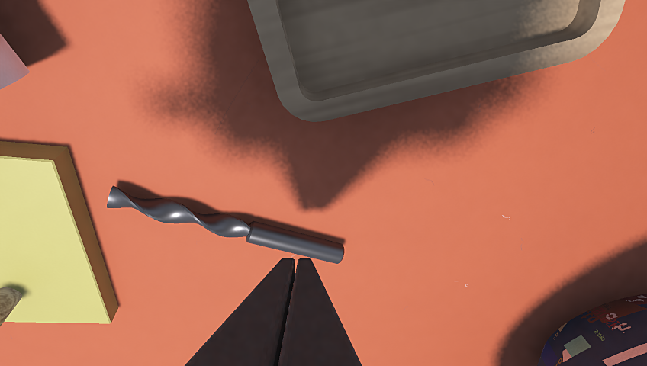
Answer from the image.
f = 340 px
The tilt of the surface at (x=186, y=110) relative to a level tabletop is 0 deg.
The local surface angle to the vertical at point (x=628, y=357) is 35 deg.
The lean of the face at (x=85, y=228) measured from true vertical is 0 deg.
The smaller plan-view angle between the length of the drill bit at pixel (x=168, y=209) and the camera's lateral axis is 24 deg.
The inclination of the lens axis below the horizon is 54 deg.
